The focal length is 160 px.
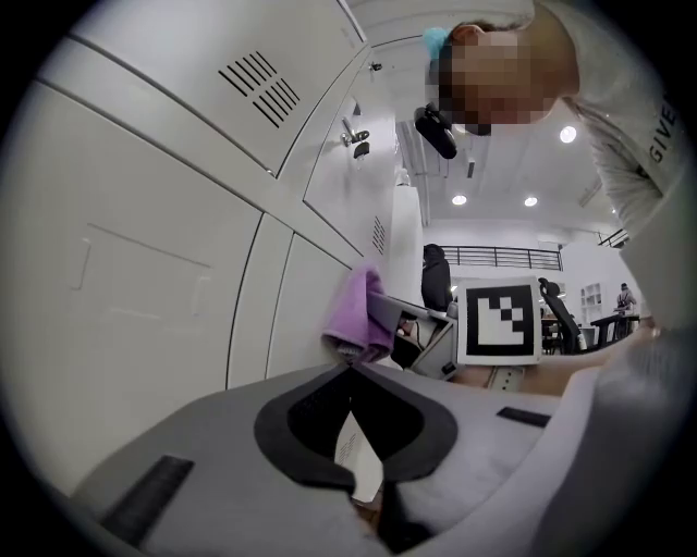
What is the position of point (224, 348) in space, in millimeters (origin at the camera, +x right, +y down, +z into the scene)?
(-75, 43, 81)

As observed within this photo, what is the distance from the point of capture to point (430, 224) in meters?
5.842

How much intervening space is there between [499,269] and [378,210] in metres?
6.194

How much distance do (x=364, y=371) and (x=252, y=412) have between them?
0.218 feet

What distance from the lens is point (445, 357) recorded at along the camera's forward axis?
0.118m

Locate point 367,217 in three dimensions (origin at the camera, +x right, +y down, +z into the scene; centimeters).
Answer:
(3.2, -10.4, 26.9)

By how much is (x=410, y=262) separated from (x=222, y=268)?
406mm

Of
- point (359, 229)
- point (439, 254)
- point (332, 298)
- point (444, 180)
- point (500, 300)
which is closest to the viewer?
point (500, 300)

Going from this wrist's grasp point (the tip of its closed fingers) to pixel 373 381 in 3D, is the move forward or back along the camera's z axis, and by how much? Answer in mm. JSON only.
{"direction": "back", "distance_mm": 28}

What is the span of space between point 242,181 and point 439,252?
132.4 cm

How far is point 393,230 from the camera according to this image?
0.438 m

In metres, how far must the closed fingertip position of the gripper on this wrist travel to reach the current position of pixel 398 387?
0.041

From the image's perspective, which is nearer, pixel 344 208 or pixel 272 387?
pixel 272 387

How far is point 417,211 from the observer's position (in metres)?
0.485

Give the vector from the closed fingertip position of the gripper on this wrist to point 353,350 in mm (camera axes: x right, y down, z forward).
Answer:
(-3, 32, 73)

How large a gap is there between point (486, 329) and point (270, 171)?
199 millimetres

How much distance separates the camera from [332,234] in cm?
18.0

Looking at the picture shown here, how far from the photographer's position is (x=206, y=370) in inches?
2.73

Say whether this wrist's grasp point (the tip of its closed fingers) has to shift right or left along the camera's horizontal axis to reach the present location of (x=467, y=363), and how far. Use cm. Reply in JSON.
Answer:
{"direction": "right", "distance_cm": 8.2}

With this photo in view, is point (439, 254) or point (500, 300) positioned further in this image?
point (439, 254)

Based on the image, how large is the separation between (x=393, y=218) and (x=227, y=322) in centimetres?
46.4

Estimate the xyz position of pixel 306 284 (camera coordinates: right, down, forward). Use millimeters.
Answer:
(-38, 6, 146)

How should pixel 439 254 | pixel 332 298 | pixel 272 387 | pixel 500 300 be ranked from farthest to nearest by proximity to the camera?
pixel 439 254, pixel 332 298, pixel 500 300, pixel 272 387

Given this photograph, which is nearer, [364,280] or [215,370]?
[215,370]

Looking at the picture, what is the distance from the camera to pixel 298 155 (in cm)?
12.4

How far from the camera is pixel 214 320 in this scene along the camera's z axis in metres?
0.076

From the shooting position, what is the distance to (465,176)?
355.9cm
